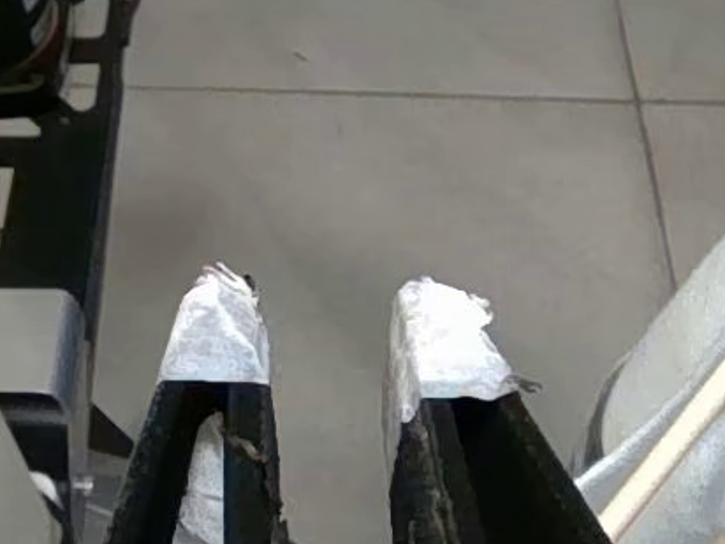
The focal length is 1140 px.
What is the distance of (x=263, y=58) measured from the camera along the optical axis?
4.283 ft

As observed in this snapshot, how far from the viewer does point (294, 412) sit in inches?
41.38

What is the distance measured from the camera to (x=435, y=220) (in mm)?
1182

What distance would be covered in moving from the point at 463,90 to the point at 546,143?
4.41 inches

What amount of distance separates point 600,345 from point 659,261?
0.118 m

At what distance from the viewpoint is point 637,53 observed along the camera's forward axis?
134.4 cm

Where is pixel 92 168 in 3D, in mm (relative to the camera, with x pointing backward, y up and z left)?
(-550, 50, 131)

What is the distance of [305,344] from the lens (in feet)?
3.572

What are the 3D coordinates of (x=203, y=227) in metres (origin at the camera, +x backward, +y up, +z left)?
(-1.162, 0.043, 0.164)

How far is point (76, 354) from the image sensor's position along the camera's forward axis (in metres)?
0.489

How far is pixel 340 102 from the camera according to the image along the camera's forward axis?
127.0cm

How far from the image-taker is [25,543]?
1.336ft

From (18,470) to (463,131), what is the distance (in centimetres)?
92.0

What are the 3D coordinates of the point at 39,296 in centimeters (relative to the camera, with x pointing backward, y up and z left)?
(-49.8, -1.1, 14.4)

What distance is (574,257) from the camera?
1.163 m

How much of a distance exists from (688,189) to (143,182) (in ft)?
1.843
